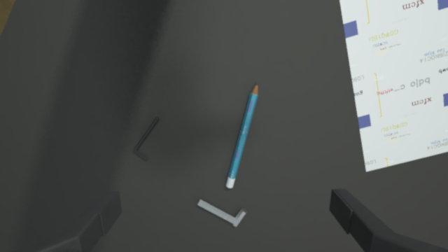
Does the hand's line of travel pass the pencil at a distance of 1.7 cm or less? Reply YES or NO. NO
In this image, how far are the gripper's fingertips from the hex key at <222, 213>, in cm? Around 23.4 cm
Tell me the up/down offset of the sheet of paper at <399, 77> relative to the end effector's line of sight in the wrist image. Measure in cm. Up by 4.8 cm
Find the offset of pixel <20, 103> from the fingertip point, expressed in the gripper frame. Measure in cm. Left by 26.8 cm, up by 1.3 cm, forward by 20.0 cm
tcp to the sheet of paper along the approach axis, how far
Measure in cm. Around 18.9 cm
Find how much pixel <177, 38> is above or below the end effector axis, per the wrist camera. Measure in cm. Up by 9.3 cm
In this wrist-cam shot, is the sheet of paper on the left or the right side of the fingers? Right
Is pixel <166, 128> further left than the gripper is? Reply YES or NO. YES
